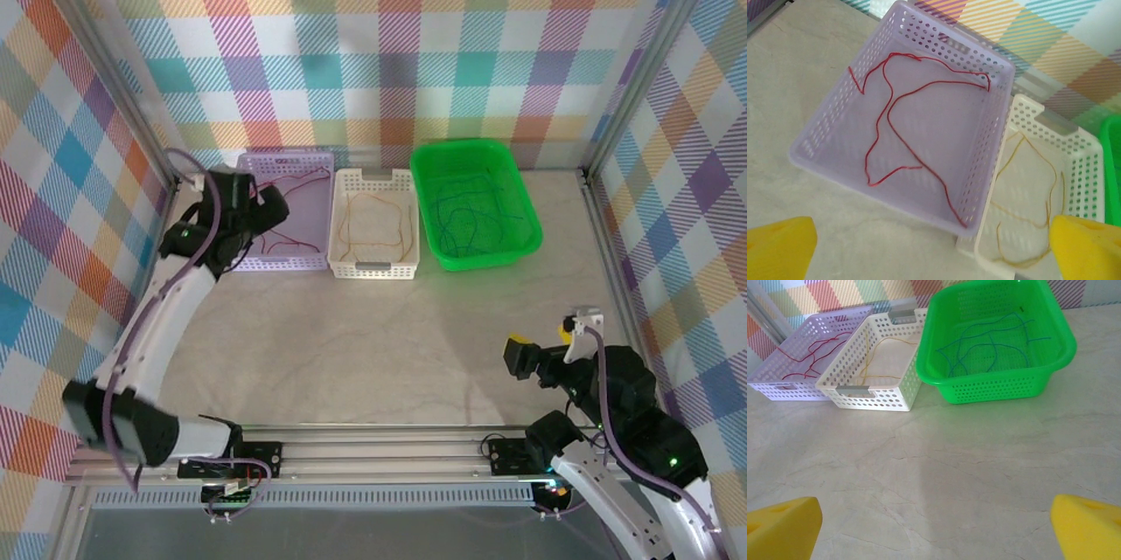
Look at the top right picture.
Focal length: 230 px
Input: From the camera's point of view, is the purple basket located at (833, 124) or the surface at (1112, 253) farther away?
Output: Farther: the purple basket located at (833, 124)
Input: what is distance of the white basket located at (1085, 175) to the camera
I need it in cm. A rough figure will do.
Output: I'd estimate 45 cm.
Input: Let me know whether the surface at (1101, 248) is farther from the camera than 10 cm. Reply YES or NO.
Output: NO
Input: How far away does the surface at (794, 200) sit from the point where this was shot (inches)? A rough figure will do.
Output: Maybe 13 in.
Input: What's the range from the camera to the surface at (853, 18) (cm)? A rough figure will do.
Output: The depth is 47 cm.
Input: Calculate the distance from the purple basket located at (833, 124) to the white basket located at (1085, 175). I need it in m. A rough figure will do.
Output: Looks like 0.47 m.
